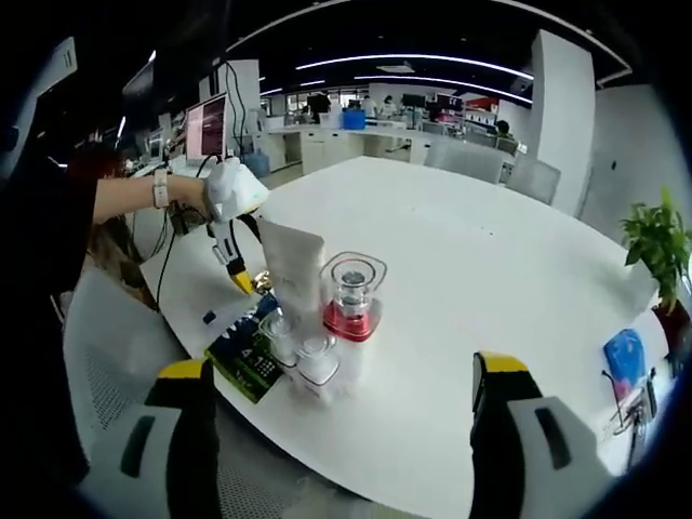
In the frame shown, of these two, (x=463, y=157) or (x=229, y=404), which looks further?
(x=463, y=157)

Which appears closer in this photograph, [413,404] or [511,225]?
[413,404]

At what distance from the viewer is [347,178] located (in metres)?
0.817

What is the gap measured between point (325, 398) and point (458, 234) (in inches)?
18.24

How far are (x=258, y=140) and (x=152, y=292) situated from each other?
357.5cm

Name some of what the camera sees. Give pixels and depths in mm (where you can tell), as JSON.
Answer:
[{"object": "white tube", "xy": [292, 273], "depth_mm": 158}, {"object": "red-based clear bottle", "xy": [351, 298]}]

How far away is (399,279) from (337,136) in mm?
2656

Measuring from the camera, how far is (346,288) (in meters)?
0.142

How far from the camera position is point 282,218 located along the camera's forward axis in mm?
564

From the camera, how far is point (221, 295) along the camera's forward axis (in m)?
0.347

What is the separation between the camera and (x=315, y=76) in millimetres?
4434

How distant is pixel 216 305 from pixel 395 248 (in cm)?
34.9

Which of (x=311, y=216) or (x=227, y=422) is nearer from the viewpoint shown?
(x=227, y=422)

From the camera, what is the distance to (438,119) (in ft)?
10.603

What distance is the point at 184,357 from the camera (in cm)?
24.7

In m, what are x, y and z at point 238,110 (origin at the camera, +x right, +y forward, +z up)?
(-1.878, 3.104, 2.628)

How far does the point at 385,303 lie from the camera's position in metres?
0.333

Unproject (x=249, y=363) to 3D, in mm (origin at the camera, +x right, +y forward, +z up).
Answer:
(-119, 246, -132)
